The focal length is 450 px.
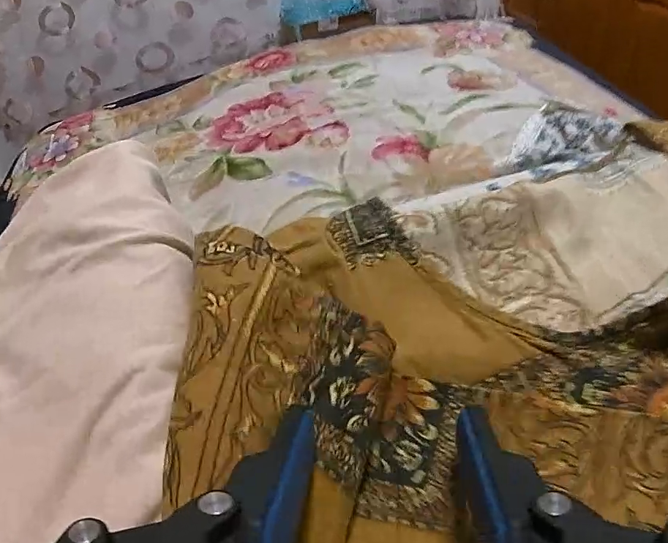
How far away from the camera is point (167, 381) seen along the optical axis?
129 millimetres

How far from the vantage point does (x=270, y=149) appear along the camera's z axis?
0.781 meters

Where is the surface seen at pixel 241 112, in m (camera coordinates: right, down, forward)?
(-0.201, -0.340, 0.916)

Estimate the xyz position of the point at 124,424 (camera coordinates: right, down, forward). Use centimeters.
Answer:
(-6.3, 4.3, 11.8)

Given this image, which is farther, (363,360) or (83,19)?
(83,19)

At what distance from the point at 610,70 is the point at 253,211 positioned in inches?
55.11

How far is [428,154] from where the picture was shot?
69.1cm

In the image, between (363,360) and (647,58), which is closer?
(363,360)

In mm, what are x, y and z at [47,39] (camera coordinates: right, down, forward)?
(-1095, -887, 1289)

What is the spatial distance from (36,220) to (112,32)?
5.425ft

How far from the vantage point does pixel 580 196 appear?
0.191 metres

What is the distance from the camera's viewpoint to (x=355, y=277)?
0.164 meters

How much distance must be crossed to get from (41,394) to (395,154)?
0.653m

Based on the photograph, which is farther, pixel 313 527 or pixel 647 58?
pixel 647 58

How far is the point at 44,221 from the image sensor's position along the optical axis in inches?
6.79

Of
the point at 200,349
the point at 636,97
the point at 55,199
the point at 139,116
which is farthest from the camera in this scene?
the point at 636,97

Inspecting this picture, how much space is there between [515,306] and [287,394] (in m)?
0.092

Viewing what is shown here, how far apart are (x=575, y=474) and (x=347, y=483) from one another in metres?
0.069

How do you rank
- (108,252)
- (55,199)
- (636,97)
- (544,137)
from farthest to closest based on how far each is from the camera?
(636,97) → (544,137) → (55,199) → (108,252)

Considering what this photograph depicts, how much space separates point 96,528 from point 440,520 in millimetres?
90

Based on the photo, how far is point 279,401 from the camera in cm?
11.8

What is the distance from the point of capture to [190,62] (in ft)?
5.190

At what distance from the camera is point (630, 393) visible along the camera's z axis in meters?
0.126
